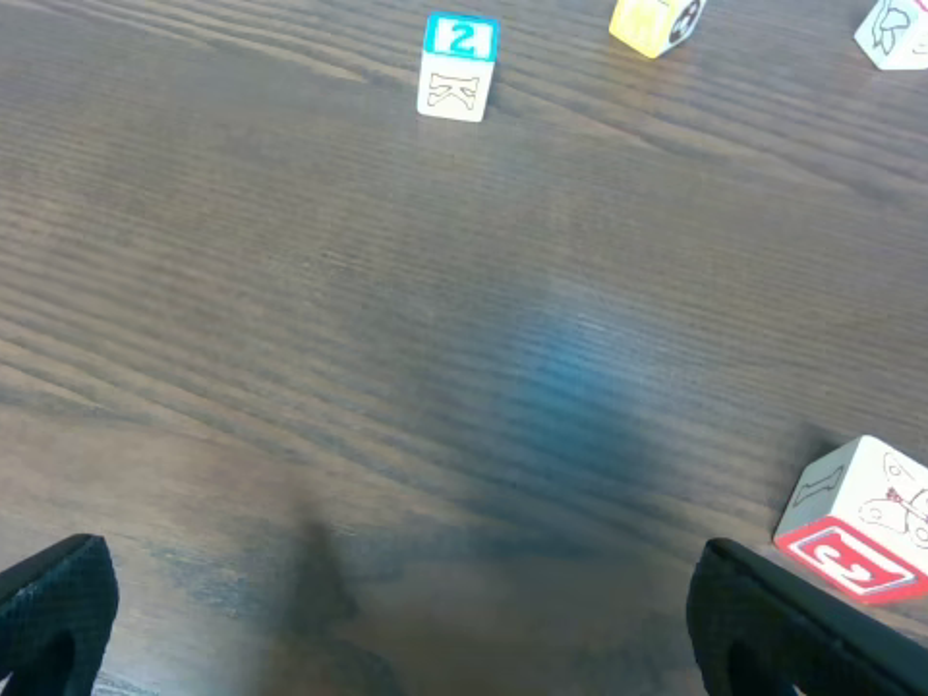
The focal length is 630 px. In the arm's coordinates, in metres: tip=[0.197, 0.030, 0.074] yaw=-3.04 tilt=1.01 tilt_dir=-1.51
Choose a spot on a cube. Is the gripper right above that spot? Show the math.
Cube: at (909, 29)
Where the gripper would land: (371, 641)
Error right in the image ~ 0.251 m
Error up in the image ~ 0.269 m
Image right, in the arm's axes = (cos(yaw), sin(yaw)) = (cos(-3.04), sin(-3.04)) = (-0.995, -0.101)
Image up, in the arm's axes = (-sin(yaw), cos(yaw)) = (0.101, -0.995)
Move = error right * image right + error up * image up = 0.251 * (-0.995, -0.101) + 0.269 * (0.101, -0.995) = (-0.223, -0.293) m
New position = tip + move = (0.197, 0.030) + (-0.223, -0.293) = (-0.026, -0.263) m
Length of the move = sqrt((-0.223)**2 + (-0.293)**2) = 0.368 m
Lined up (within 0.02 m)? 0.368 >= 0.02, so no
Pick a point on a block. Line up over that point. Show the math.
Block: at (867, 530)
Where the gripper would land: (371, 641)
Error right in the image ~ 0.127 m
Error up in the image ~ 0.024 m
Image right, in the arm's axes = (cos(yaw), sin(yaw)) = (cos(-3.04), sin(-3.04)) = (-0.995, -0.101)
Image up, in the arm's axes = (-sin(yaw), cos(yaw)) = (0.101, -0.995)
Move = error right * image right + error up * image up = 0.127 * (-0.995, -0.101) + 0.024 * (0.101, -0.995) = (-0.124, -0.037) m
New position = tip + move = (0.197, 0.030) + (-0.124, -0.037) = (0.073, -0.007) m
Length of the move = sqrt((-0.124)**2 + (-0.037)**2) = 0.129 m
Lined up before moving (within 0.02 m)? 0.129 >= 0.02, so no
